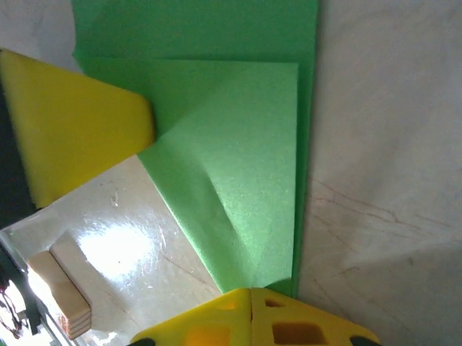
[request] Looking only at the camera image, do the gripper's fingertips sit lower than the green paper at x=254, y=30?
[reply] yes
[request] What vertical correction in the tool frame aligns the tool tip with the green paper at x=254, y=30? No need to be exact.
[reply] up by 3 in
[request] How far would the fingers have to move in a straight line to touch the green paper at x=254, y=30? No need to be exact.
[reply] 3 in
